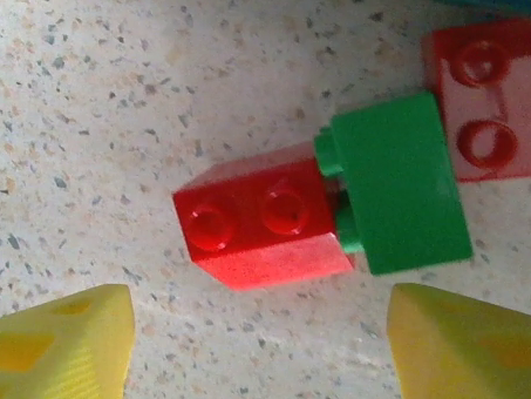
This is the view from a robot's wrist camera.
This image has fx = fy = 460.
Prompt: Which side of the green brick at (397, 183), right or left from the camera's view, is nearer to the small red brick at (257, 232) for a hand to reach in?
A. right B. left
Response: B

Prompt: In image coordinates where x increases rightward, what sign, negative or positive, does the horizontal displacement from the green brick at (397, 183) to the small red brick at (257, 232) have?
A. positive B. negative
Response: B

